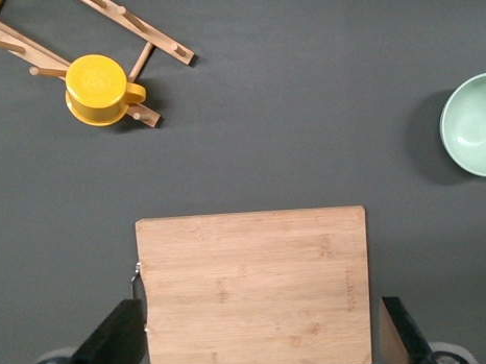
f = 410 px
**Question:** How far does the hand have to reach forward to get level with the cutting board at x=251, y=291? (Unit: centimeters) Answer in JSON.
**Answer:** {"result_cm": 41}

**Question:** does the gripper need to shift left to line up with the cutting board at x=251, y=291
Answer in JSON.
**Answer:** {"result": true}

